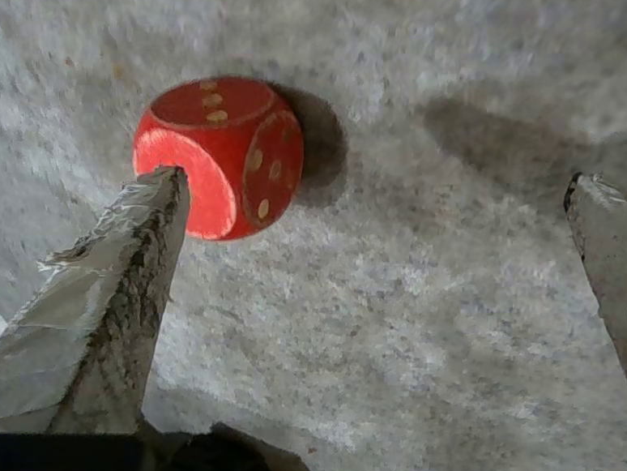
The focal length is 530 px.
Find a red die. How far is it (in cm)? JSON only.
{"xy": [218, 129], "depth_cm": 17.7}
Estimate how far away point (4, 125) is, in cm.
30.4
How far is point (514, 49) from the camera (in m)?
0.17
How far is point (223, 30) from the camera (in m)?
0.21
